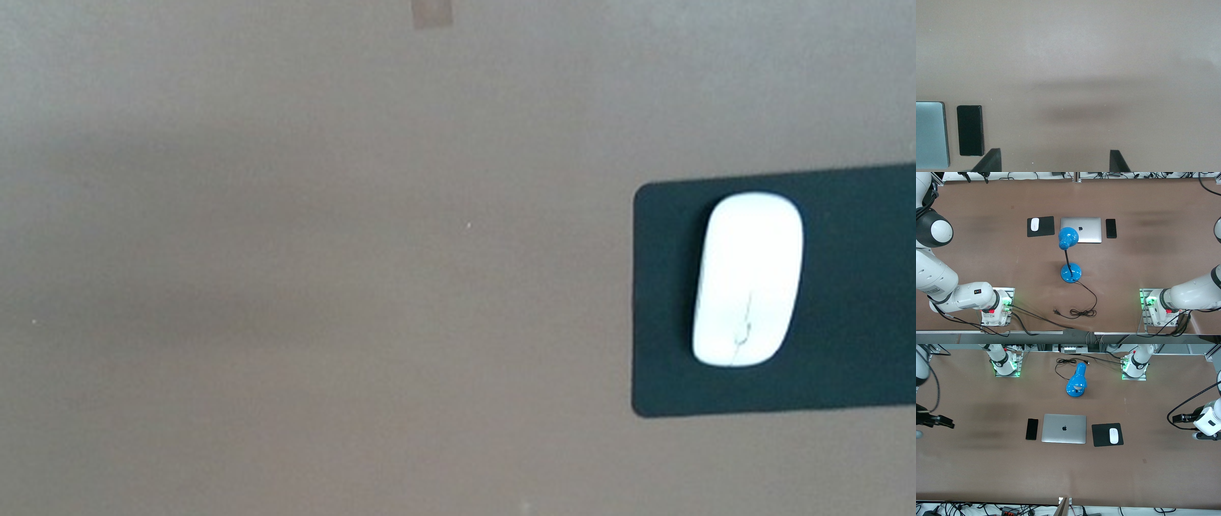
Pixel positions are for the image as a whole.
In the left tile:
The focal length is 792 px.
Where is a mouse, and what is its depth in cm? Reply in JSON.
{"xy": [747, 281], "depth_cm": 48.6}
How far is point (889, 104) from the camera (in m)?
0.47
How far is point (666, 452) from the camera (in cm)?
54.8
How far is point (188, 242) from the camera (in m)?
0.53
